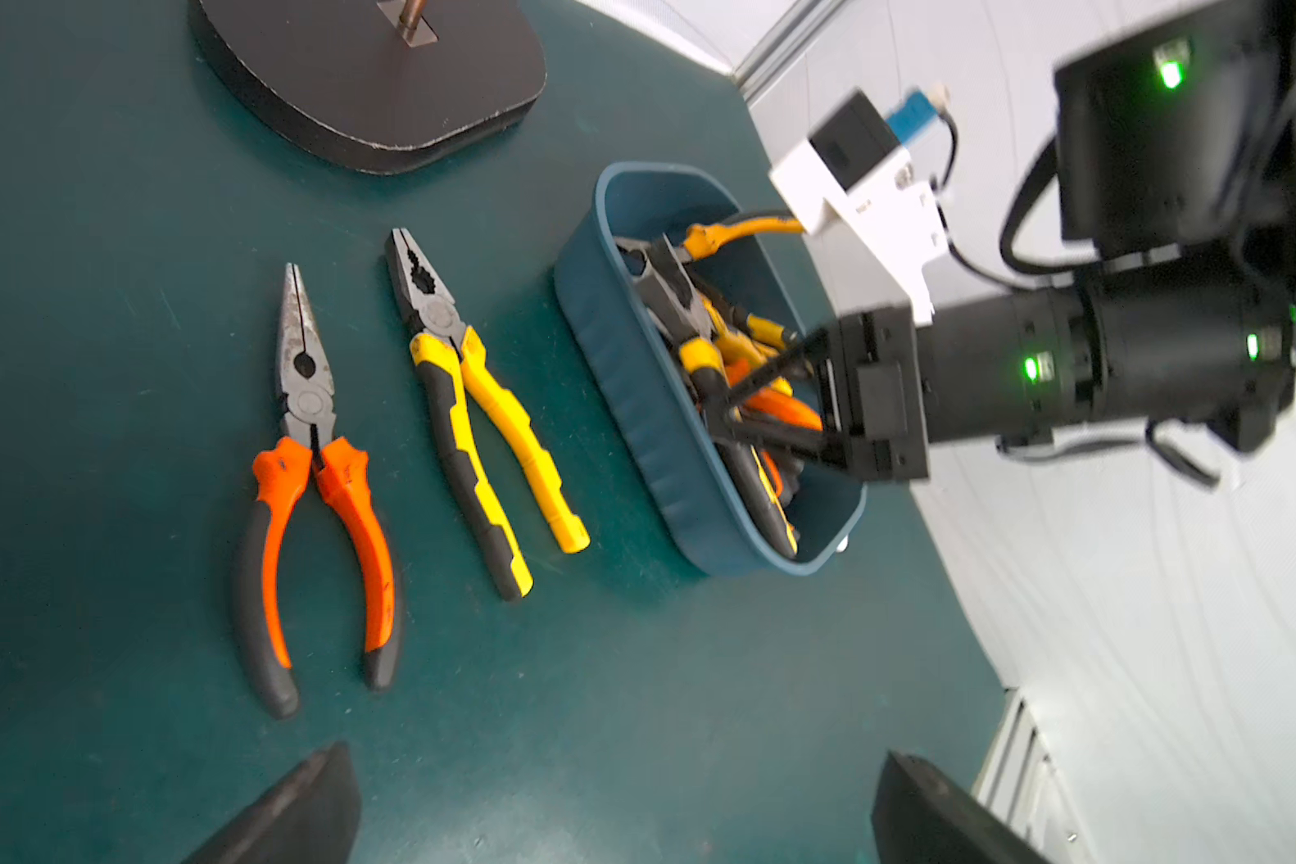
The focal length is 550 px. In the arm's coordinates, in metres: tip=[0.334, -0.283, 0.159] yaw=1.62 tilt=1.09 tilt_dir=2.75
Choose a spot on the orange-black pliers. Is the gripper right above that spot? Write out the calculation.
Orange-black pliers: pixel (307, 448)
Spot straight below the gripper: (358, 776)
Error right in the image ≈ -0.044 m
Error up in the image ≈ 0.104 m
Image right, in the arm's axes = (cos(yaw), sin(yaw)) = (cos(1.62), sin(1.62)) = (-0.049, 0.999)
Image up, in the arm's axes = (-sin(yaw), cos(yaw)) = (-0.999, -0.049)
Move = error right × image right + error up × image up = -0.044 × (-0.049, 0.999) + 0.104 × (-0.999, -0.049) = (-0.102, -0.049) m
Goal = tip + move = (0.334, -0.283) + (-0.102, -0.049) = (0.232, -0.332) m
Distance to move = √((-0.102)² + (-0.049)²) = 0.113 m
Lined up (within 0.02 m)? 0.113 ≥ 0.02, so no
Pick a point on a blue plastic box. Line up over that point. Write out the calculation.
Blue plastic box: pixel (651, 199)
Spot straight below the gripper: (358, 776)
Error right in the image ≈ 0.105 m
Error up in the image ≈ 0.312 m
Image right, in the arm's axes = (cos(yaw), sin(yaw)) = (cos(1.62), sin(1.62)) = (-0.049, 0.999)
Image up, in the arm's axes = (-sin(yaw), cos(yaw)) = (-0.999, -0.049)
Move = error right × image right + error up × image up = 0.105 × (-0.049, 0.999) + 0.312 × (-0.999, -0.049) = (-0.317, 0.090) m
Goal = tip + move = (0.334, -0.283) + (-0.317, 0.090) = (0.017, -0.193) m
Distance to move = √((-0.317)² + 0.090²) = 0.330 m
Already lined up (within 0.02 m)? 0.330 ≥ 0.02, so no
